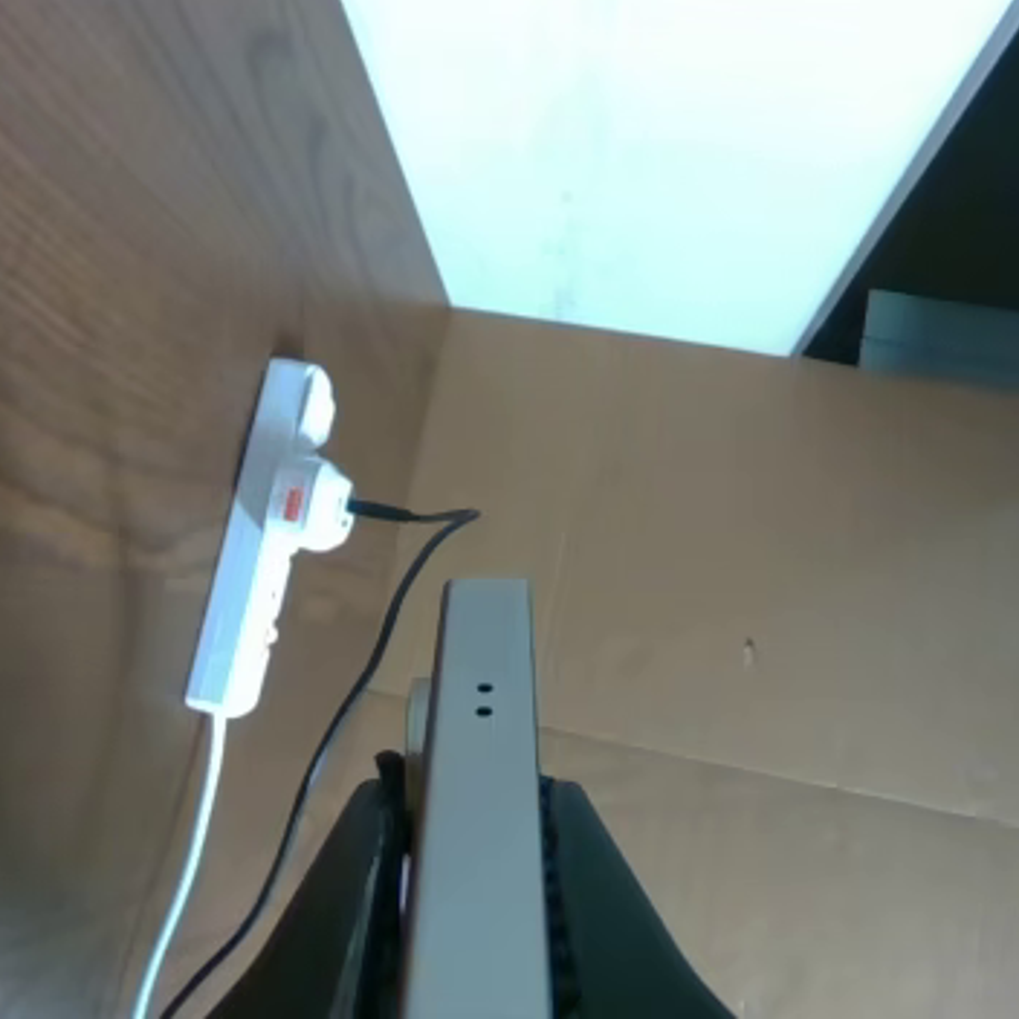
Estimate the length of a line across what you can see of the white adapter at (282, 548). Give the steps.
Actual size ≈ 20.7 cm
Edge pixels: (243, 712), (325, 375)
Apparent size = √((325 - 243)² + (712 - 375)²) = 347 px
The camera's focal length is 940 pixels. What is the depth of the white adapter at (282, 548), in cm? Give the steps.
Depth = focal length · actual size / apparent size = 940 · 20.7 / 347 = 56.1 cm
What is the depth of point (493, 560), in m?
0.946
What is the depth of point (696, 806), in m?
0.877
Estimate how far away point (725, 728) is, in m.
0.889
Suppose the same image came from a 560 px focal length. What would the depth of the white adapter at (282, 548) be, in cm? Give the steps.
Depth = focal length · actual size / apparent size = 560 · 20.7 / 347 = 33.4 cm
